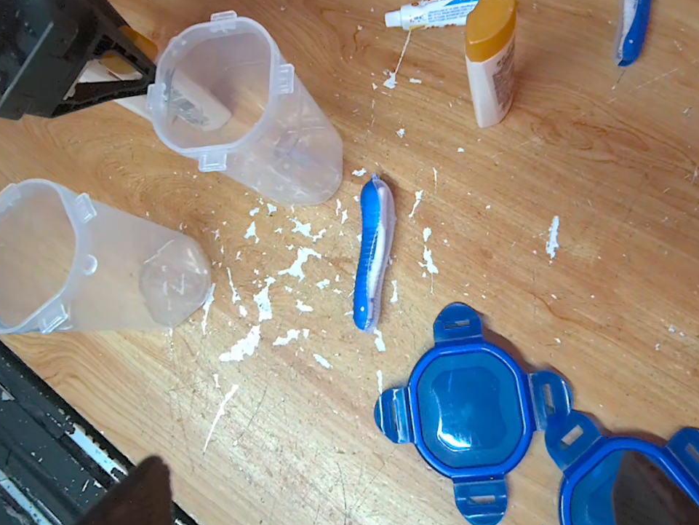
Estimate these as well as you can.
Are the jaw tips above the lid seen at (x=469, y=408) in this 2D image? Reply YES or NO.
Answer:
NO
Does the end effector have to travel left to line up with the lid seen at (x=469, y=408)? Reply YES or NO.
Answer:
NO
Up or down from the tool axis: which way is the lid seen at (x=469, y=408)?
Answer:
down
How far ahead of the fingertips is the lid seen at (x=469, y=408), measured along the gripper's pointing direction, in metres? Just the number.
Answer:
0.172
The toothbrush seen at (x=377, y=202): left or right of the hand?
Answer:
left
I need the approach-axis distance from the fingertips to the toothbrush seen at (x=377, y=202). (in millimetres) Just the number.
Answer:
266
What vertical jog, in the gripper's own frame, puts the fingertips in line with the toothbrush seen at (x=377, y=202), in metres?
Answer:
0.076 down
